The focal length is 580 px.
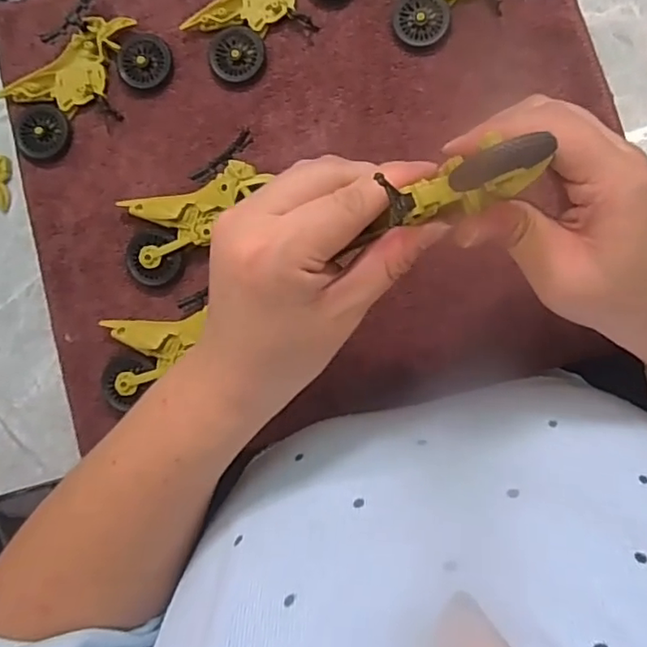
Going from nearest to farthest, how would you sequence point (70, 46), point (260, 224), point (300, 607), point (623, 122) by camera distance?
1. point (260, 224)
2. point (300, 607)
3. point (623, 122)
4. point (70, 46)

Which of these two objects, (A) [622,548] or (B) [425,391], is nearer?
(A) [622,548]

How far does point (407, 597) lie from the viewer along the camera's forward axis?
0.757 feet

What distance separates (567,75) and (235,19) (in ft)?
0.728

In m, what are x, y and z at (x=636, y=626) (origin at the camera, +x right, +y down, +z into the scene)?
(0.105, 0.097, 0.204)

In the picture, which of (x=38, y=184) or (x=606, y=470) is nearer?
(x=606, y=470)

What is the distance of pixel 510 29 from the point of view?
0.340 metres

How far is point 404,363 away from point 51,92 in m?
0.301

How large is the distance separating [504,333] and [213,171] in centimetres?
21.1

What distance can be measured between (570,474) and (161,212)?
0.278m

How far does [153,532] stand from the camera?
289 millimetres

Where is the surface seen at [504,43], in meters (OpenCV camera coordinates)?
(0.117, -0.182, 0.342)

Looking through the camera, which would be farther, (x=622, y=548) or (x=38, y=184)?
(x=38, y=184)

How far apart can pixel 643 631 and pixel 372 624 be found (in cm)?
9.1

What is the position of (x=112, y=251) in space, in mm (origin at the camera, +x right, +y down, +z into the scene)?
(-139, -53, 397)

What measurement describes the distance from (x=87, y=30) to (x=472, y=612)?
1.323 feet

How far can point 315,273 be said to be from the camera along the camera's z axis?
217 millimetres

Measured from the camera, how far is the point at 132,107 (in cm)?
38.9

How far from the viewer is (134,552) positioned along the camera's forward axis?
294 millimetres

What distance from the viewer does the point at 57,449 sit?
1.360 feet

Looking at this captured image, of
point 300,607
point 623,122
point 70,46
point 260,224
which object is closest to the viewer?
point 260,224

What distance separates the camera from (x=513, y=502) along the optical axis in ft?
0.825

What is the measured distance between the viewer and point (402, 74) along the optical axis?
1.164 feet
